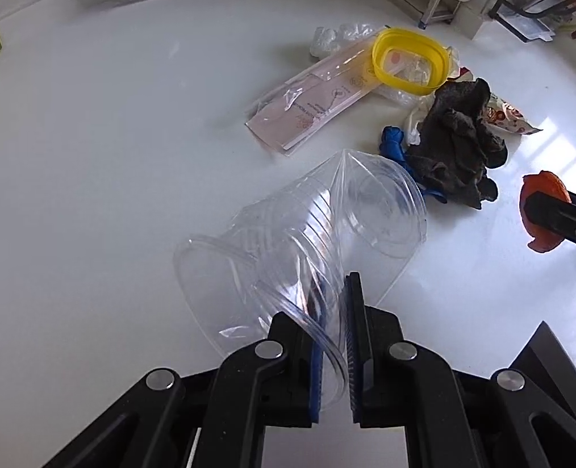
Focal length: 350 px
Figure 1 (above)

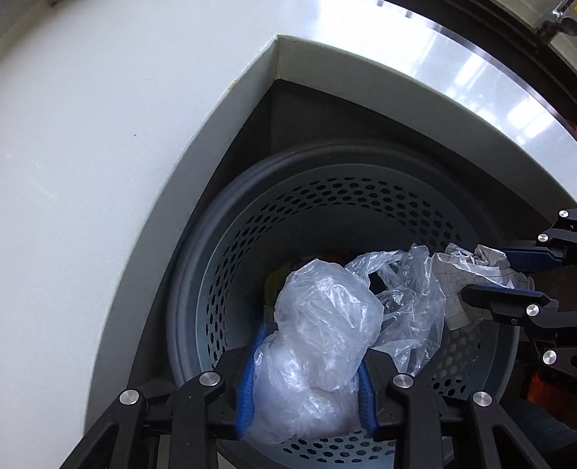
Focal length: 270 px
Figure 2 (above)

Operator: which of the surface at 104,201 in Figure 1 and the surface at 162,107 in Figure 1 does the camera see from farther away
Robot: the surface at 162,107 in Figure 1
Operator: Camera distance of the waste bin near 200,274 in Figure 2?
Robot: approx. 16.0 cm
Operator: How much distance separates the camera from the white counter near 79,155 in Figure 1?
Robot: approx. 24.9 cm
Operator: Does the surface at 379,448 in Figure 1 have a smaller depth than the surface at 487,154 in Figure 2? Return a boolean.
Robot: false
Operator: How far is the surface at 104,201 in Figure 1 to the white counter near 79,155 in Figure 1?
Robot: approx. 5.5 cm
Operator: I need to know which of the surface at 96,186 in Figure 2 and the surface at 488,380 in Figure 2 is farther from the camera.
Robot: the surface at 488,380 in Figure 2
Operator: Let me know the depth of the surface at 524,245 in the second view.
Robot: approx. 11.7 cm
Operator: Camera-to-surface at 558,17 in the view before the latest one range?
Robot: approx. 42.3 cm
